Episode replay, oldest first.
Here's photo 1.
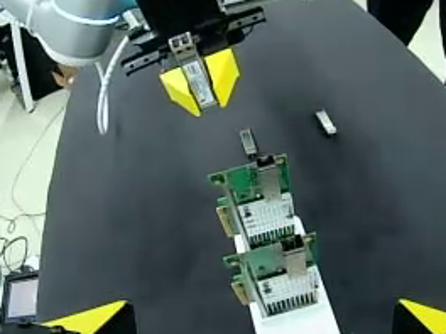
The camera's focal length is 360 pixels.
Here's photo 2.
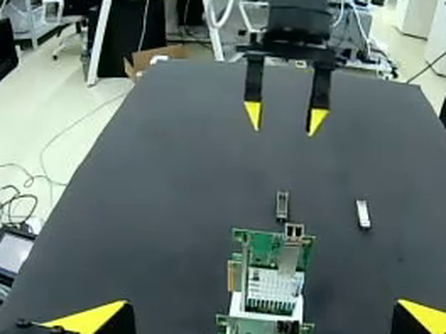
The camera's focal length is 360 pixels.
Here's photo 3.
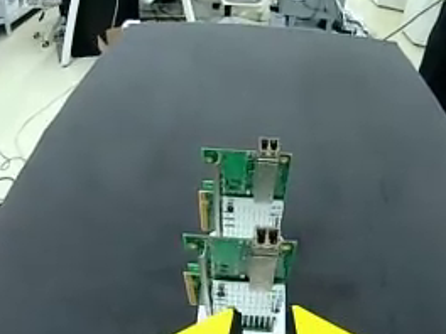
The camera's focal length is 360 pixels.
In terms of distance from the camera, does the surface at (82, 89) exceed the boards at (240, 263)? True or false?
true
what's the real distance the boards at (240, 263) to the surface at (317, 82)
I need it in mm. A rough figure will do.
476
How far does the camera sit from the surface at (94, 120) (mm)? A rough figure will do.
540
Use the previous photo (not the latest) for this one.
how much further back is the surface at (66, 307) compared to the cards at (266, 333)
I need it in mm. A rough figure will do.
161
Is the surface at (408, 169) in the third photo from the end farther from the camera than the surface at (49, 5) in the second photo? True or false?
false
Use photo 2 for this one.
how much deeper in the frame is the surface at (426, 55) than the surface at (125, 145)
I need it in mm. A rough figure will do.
2322
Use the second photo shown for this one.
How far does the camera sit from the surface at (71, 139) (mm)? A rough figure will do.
1986
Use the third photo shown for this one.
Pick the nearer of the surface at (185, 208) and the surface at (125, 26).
surface at (185, 208)
